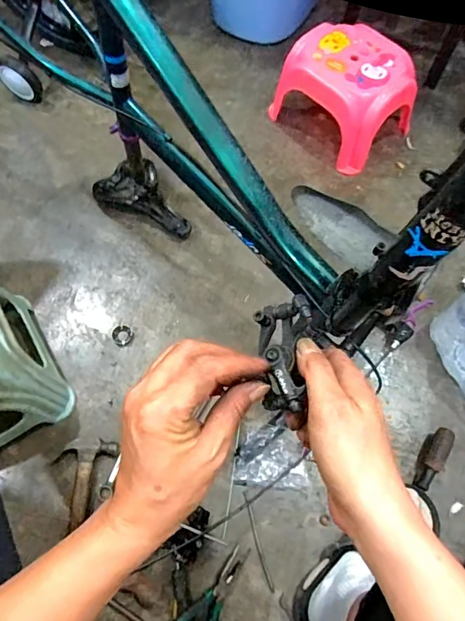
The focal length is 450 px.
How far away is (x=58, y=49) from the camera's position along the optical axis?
1.272 m

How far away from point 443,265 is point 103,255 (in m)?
0.731

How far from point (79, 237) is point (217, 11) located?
72.0cm

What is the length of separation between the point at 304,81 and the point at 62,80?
0.516m

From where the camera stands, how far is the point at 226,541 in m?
0.740

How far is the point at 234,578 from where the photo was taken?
0.724 m

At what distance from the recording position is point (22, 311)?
846 mm

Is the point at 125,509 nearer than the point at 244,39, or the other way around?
the point at 125,509

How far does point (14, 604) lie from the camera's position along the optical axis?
0.280 metres

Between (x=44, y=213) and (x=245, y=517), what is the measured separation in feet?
2.501

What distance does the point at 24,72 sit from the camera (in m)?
1.069

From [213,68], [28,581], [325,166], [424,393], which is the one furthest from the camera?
[213,68]

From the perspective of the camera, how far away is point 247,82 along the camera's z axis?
1.171 m

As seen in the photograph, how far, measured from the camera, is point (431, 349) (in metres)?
0.873

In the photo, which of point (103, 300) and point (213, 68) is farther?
point (213, 68)

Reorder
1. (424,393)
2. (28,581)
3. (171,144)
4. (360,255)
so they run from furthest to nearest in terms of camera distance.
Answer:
(424,393)
(171,144)
(360,255)
(28,581)

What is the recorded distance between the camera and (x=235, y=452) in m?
0.789

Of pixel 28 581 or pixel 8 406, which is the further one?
pixel 8 406

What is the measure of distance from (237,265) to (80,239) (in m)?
0.350

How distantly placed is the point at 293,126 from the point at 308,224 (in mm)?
653

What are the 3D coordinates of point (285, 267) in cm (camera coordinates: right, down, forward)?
(7.9, -6.4, 66.4)

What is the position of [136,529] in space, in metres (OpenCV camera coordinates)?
(-0.063, 0.143, 0.294)

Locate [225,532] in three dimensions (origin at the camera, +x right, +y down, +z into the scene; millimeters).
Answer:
(-11, 367, 746)
